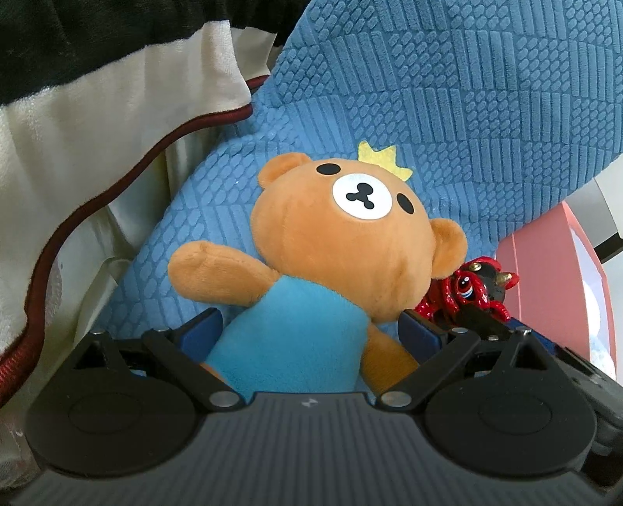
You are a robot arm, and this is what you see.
farther from camera: the spot at pixel 220,39 or the blue textured cushion seen at 467,97? That's the blue textured cushion seen at 467,97.
In terms of distance to the camera, which is greater: the spot at pixel 458,467 or the spot at pixel 510,160? My answer is the spot at pixel 510,160.
What distance separates the spot at pixel 510,160 from the spot at pixel 424,163? My estimate is 4.3 inches.
The spot at pixel 423,90 or the spot at pixel 424,163, which one's closer? I'd say the spot at pixel 423,90.
In this picture, how far from the camera is the spot at pixel 277,106? The depth is 10.5 inches.
